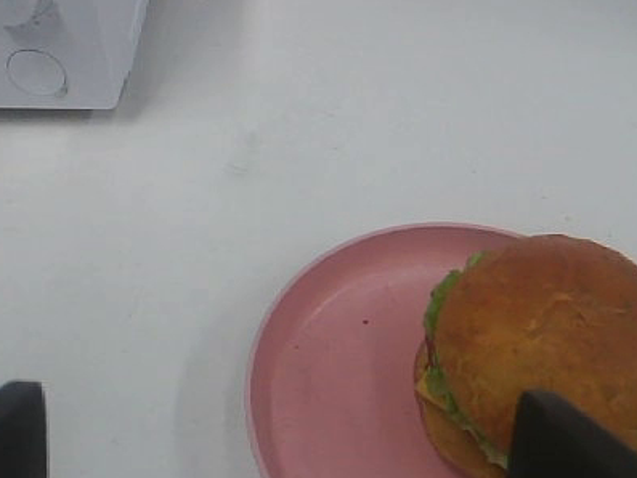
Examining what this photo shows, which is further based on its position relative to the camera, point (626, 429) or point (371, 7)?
point (371, 7)

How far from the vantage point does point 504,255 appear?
0.342 meters

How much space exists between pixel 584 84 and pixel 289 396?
324 mm

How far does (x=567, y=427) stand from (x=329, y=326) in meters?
0.306

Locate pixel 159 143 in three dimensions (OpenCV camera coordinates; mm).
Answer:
(-104, -62, 518)

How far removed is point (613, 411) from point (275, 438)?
0.151m

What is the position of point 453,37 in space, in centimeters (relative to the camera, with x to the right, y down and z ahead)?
(10.0, -15.0, 60.1)

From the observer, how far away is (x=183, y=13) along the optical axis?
616mm

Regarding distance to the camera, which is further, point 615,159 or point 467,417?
point 615,159

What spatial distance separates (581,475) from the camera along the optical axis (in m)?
0.104

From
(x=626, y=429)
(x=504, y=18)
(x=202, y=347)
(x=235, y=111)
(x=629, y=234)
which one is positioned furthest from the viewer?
(x=504, y=18)

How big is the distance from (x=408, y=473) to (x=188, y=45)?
1.190ft

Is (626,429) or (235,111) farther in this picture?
(235,111)

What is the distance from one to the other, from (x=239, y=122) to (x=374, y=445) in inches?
9.75

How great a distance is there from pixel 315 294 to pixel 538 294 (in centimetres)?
13.4

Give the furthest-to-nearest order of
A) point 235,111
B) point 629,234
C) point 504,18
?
point 504,18, point 235,111, point 629,234

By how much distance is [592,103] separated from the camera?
55.1 cm

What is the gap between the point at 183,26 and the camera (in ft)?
1.985

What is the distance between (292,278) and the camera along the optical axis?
0.409 m

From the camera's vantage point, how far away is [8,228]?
0.467 metres

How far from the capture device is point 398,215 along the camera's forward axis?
0.478m

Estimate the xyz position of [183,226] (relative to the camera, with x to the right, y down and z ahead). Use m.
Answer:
(-0.079, -0.007, 0.469)

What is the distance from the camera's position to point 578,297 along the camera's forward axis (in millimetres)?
310
